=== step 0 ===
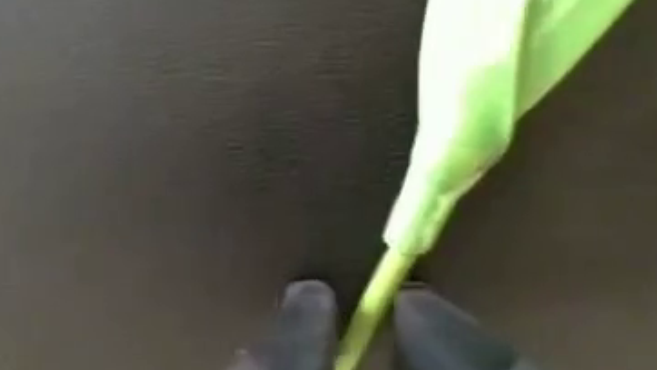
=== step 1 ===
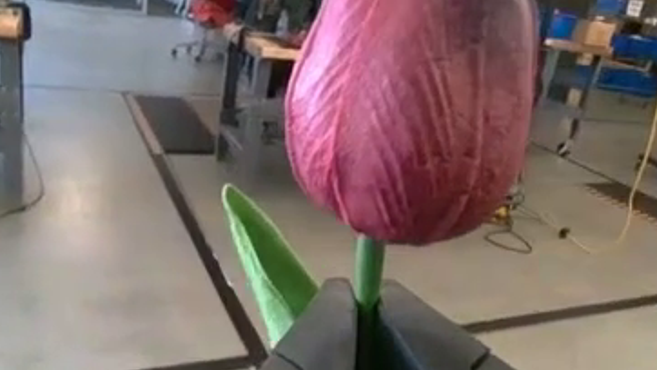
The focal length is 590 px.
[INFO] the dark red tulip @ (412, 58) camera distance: 8.2 cm.
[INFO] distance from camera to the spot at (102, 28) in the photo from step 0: 8.3 cm.
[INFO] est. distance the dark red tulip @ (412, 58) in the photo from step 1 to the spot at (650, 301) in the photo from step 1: 332.6 cm.
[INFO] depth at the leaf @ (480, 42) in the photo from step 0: 7.6 cm.
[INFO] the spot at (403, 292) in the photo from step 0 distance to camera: 9.8 cm.
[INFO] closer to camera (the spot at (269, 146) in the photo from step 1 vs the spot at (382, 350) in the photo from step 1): The spot at (382, 350) in the photo from step 1.
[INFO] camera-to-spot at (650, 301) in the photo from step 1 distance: 294.0 cm.
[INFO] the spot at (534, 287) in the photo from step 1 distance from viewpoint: 288.2 cm.
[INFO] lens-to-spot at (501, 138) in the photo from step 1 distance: 8.7 cm.
